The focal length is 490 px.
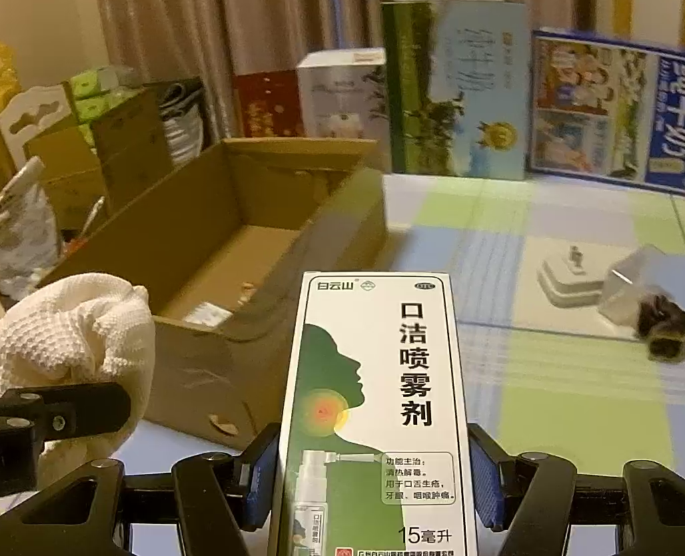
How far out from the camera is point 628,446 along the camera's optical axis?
0.331m

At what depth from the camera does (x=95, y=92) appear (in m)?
1.388

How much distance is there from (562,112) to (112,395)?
71.3 cm

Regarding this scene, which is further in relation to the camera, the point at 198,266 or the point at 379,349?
the point at 198,266

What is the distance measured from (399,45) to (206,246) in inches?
15.04

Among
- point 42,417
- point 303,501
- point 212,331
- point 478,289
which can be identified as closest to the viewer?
point 303,501

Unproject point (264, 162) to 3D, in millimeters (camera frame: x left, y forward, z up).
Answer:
(99, 616, 146)

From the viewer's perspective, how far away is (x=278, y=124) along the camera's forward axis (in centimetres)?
78.8

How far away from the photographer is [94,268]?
0.443 metres

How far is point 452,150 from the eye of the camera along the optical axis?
28.56 inches

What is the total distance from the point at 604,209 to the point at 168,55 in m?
1.788

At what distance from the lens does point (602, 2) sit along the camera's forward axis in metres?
1.146

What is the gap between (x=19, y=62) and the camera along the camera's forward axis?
1514 mm

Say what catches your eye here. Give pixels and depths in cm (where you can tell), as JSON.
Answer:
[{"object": "green-and-white spray carton", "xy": [378, 420], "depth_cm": 12.6}, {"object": "clear plastic container", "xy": [638, 293]}]

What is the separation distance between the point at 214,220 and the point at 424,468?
55.5 cm

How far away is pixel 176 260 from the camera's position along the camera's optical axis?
566 millimetres

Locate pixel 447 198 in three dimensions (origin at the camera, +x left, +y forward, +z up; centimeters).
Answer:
(-14.8, 69.3, 11.4)

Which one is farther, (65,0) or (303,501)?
(65,0)
